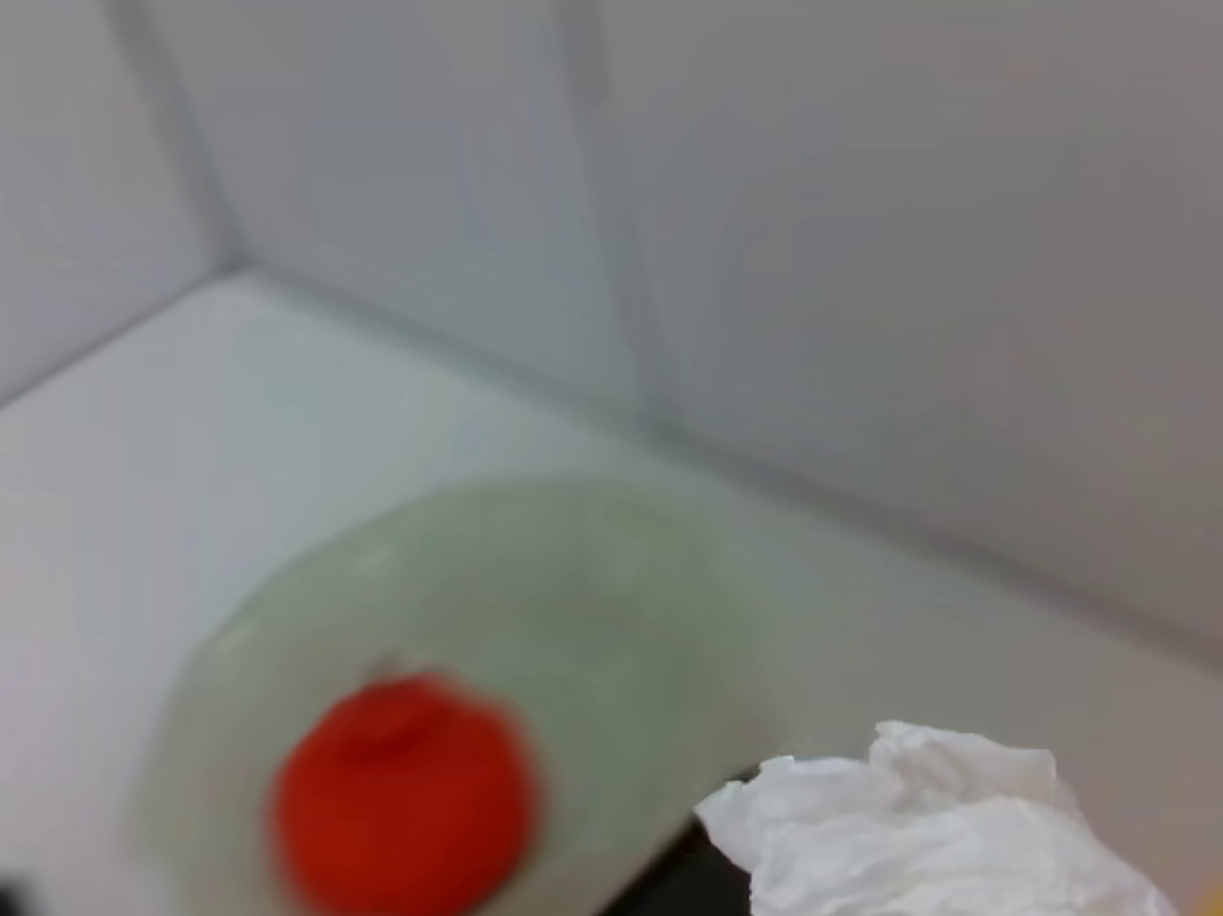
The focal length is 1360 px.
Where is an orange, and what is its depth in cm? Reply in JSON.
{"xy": [400, 799], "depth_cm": 44.0}
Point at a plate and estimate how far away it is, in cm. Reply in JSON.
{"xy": [605, 592], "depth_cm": 54.6}
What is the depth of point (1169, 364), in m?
0.438
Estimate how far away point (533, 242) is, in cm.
65.1
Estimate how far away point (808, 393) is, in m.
0.570
